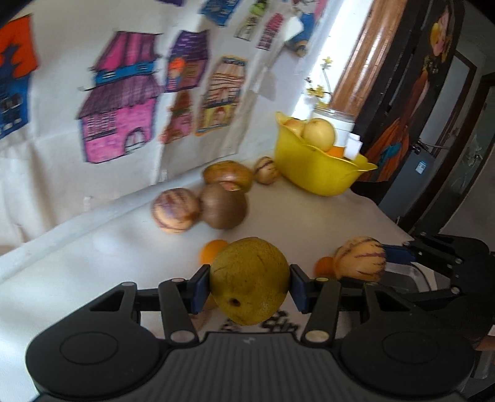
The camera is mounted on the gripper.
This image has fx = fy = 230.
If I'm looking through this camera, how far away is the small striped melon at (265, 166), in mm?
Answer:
374 mm
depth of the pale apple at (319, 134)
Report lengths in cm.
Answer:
32.8 cm
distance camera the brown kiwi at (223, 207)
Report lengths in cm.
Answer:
24.8 cm
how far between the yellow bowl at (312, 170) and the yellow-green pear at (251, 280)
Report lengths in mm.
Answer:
301 mm
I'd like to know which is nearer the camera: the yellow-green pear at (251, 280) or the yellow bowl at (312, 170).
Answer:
the yellow-green pear
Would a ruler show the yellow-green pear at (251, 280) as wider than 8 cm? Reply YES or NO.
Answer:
NO
